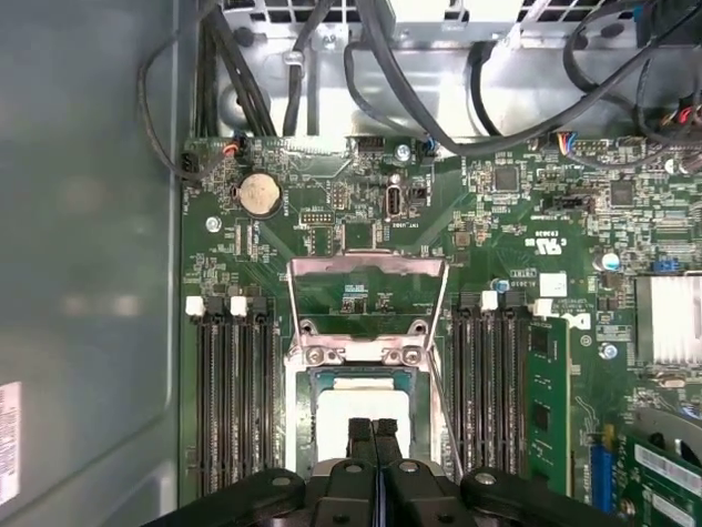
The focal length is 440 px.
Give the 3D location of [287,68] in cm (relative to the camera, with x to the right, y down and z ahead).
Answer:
(-3.4, -10.7, 24.0)

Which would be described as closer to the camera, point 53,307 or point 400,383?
point 53,307

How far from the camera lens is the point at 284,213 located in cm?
21.9

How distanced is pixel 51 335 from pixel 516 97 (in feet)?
0.771

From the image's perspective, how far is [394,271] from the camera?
8.48 inches

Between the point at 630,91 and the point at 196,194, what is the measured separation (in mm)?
224

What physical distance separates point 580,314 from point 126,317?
0.677 ft

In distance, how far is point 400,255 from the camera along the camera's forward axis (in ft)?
0.698

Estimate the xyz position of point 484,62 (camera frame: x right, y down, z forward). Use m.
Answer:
(0.069, -0.104, 0.228)

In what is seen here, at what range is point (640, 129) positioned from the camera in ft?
0.707

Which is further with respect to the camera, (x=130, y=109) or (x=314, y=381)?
(x=314, y=381)

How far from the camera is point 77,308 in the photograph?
0.457 ft

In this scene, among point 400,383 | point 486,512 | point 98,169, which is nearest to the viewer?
point 486,512

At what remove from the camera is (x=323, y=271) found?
21.4 cm

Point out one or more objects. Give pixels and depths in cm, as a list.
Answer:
- cpu cover (368,264): 21.6 cm

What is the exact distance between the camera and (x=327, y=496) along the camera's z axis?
0.099 m

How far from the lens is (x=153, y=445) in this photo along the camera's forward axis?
0.192 metres

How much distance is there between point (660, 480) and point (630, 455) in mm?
18
